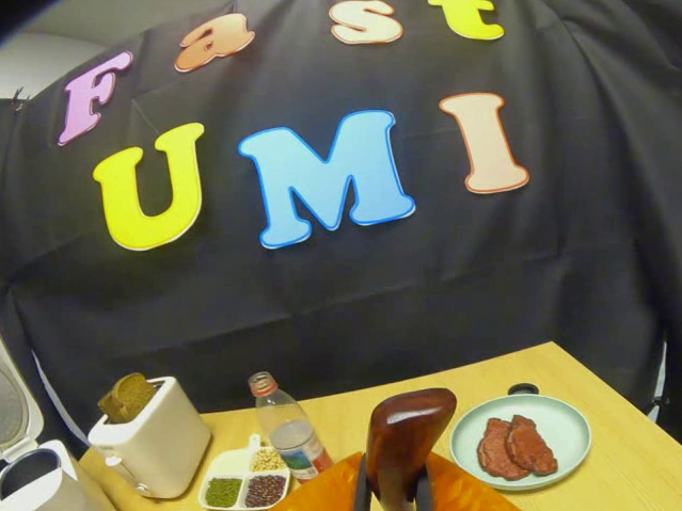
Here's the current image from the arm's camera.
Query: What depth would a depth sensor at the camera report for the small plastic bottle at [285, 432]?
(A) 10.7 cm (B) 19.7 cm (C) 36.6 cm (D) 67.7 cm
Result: C
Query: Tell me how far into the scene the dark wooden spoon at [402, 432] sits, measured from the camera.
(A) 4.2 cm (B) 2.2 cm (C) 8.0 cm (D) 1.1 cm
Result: C
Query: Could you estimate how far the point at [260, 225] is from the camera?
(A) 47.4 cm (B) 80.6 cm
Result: B
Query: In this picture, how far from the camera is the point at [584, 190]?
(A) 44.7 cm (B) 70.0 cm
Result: B
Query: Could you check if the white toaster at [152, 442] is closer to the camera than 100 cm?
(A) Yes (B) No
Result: A
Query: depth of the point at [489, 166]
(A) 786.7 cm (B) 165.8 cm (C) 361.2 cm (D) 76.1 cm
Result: D
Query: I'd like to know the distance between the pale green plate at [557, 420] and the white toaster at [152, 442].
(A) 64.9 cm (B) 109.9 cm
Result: A
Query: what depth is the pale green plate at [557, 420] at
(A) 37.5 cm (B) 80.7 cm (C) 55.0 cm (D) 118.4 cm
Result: A
